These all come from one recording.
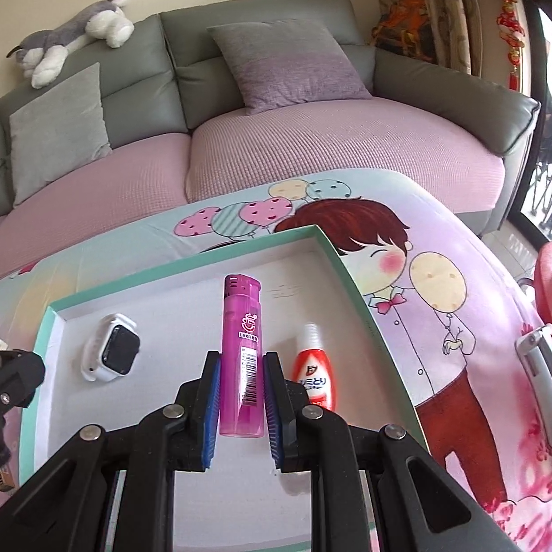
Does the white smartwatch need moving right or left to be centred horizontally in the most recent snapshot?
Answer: right
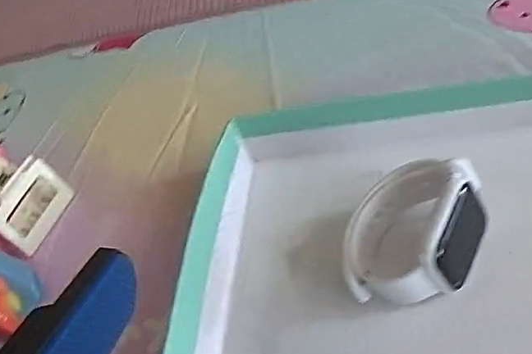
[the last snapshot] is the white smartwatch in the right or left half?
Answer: right
